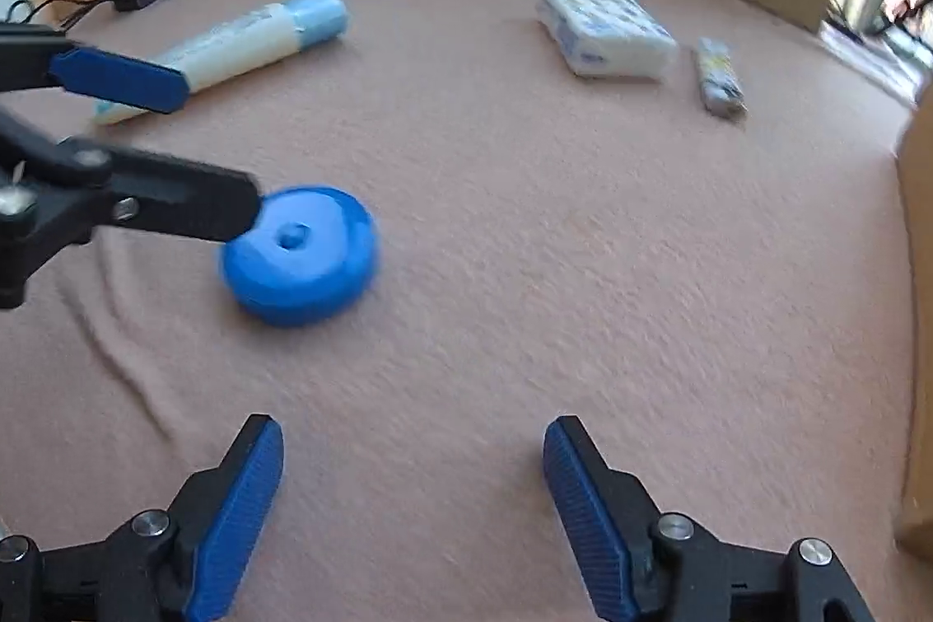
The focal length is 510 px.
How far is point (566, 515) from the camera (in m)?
0.098
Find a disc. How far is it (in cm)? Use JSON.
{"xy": [300, 265], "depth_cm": 14.5}
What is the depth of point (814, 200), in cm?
17.4
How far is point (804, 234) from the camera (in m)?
0.162
